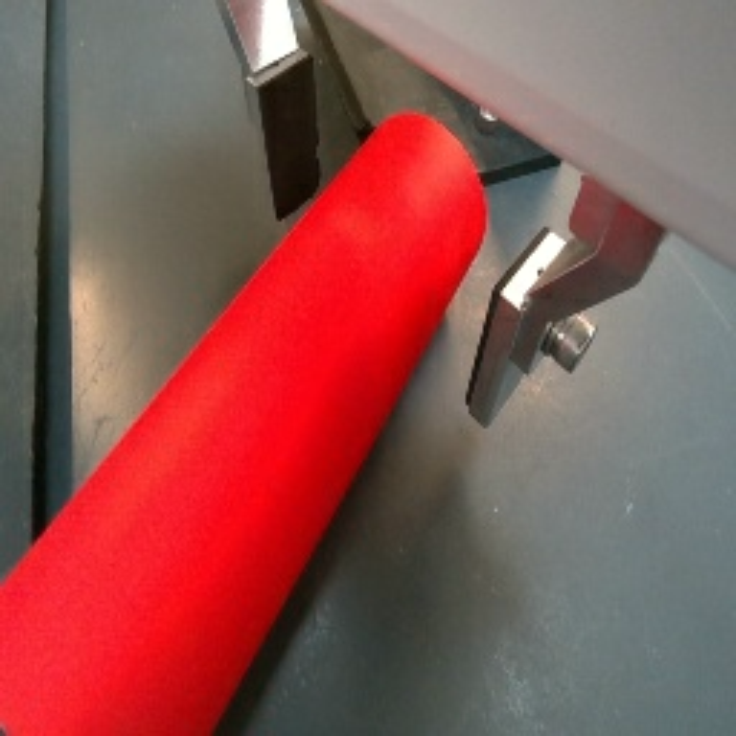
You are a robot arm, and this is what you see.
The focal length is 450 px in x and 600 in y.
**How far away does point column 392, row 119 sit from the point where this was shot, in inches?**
5.7

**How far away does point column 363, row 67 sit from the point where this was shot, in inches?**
9.0

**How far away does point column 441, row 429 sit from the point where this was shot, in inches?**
6.1

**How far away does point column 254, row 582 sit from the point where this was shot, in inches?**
3.7

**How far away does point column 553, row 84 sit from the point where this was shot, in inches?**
2.4

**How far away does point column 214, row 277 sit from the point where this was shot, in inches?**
7.0

